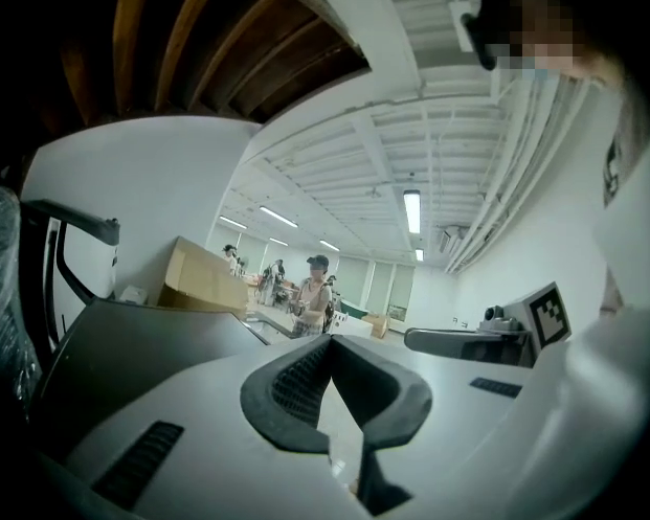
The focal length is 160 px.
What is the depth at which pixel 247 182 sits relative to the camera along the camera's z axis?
290.7cm

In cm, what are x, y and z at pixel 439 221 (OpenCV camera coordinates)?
(207.9, -70.8, 247.1)

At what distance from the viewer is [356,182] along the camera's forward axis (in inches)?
87.00

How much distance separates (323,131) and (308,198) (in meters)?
1.637

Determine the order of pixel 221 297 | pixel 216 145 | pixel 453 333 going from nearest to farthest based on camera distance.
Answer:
pixel 453 333, pixel 221 297, pixel 216 145

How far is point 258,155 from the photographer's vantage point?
66.28 inches

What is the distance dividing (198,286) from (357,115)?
1.588 meters

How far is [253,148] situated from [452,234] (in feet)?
11.172

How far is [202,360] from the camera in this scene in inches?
11.45

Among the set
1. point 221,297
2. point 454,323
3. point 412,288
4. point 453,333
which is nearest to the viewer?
point 453,333

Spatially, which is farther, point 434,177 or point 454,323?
point 454,323

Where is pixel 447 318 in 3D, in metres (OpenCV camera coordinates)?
(3.655, 1.761, 3.863)

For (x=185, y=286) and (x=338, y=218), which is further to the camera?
(x=338, y=218)

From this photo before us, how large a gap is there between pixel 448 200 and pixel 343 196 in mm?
1683

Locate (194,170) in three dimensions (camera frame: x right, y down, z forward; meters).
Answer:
(-1.122, -0.771, 1.017)

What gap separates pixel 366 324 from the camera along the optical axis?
11.069ft

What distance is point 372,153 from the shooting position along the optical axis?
136.0cm

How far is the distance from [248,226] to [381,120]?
471.0 centimetres

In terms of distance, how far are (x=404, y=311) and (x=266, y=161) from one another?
5263 mm

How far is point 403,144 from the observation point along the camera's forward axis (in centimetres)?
130.4

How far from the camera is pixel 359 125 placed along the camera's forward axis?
3.509ft

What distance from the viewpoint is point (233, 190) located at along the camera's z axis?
3421 mm

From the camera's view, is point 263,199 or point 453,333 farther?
point 263,199
